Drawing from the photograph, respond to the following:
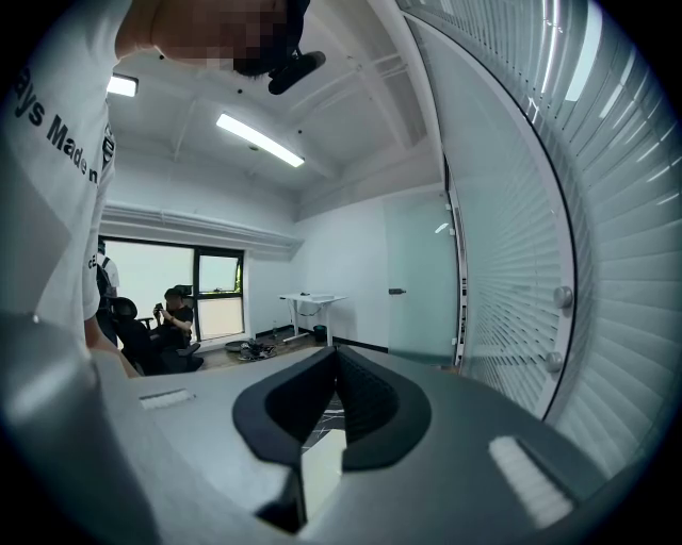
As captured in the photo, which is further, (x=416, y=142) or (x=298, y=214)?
(x=298, y=214)

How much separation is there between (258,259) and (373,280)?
238.4cm

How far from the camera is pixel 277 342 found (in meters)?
2.94

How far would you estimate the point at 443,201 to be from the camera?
6.229ft

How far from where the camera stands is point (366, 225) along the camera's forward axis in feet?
8.65

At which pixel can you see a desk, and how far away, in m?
(312,299), 2.323 m

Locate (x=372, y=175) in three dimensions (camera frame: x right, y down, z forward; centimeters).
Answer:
(62.2, -173.6, 272.4)

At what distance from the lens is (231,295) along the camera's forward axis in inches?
116.24

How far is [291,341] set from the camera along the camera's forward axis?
118.39 inches

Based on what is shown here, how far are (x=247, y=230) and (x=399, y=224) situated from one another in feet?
8.05

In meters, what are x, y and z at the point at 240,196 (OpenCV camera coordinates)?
(-1.919, -1.411, 2.720)

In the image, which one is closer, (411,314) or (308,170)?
(411,314)

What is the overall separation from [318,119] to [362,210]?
1.63 meters

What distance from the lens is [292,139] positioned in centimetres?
210.7

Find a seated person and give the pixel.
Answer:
(171, 314)

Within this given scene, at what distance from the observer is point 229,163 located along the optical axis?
2.42 metres

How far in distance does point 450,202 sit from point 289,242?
315.5 cm

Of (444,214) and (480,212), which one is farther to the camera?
(444,214)

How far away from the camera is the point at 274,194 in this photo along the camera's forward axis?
11.006 ft
